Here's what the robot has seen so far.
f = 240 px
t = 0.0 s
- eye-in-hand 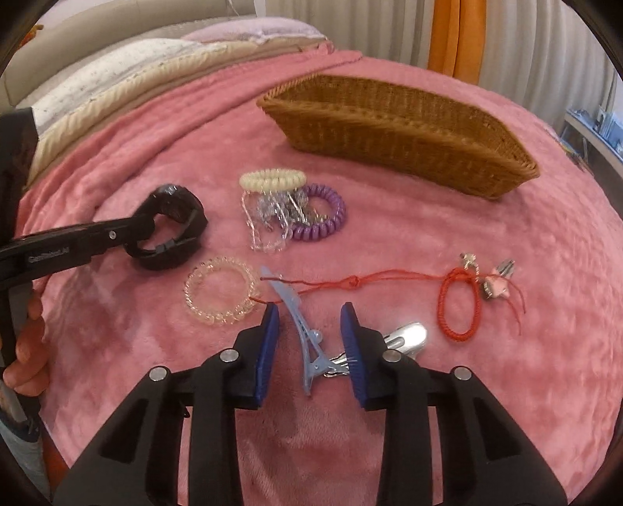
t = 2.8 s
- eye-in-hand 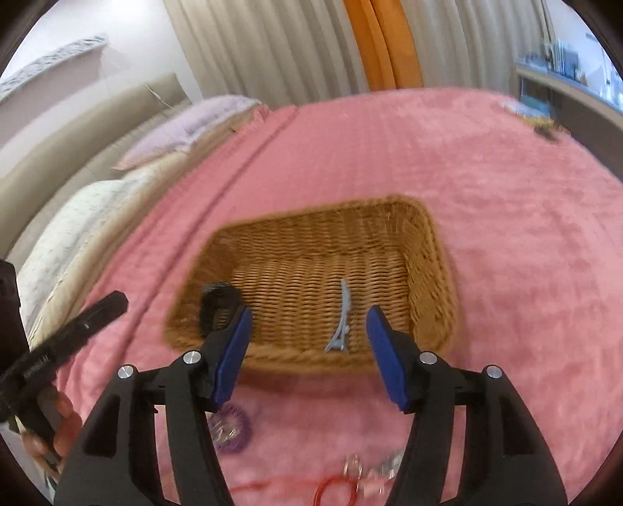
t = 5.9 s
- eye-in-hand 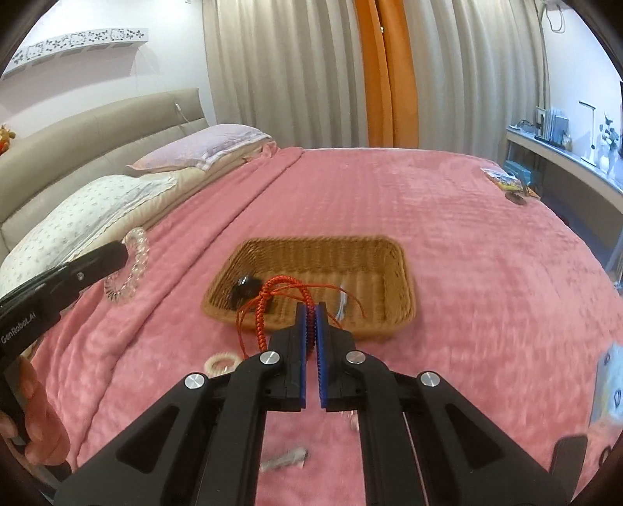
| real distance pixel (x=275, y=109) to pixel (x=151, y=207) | 161.8 cm |
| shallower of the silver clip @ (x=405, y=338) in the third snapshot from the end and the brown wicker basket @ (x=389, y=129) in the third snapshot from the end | the silver clip |
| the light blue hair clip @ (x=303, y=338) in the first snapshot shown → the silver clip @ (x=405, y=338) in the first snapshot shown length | 5.1 cm |
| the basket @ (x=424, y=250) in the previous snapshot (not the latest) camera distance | 20.8 cm |
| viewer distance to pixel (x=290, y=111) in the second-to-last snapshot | 101.1 cm |
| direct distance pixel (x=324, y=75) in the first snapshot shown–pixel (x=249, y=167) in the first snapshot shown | 20.6 cm |
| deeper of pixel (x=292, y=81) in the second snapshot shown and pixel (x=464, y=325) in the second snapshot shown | pixel (x=292, y=81) in the second snapshot shown |
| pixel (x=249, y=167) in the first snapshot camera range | 22.2 cm |
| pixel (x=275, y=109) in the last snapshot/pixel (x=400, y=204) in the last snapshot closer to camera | pixel (x=400, y=204) in the last snapshot |
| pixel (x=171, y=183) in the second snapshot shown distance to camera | 63.2 cm |
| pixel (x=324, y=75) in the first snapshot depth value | 28.4 cm |
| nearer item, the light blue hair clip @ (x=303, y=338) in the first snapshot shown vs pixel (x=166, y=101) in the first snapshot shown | the light blue hair clip @ (x=303, y=338) in the first snapshot shown |
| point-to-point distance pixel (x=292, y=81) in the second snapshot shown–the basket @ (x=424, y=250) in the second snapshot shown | 184.7 cm |
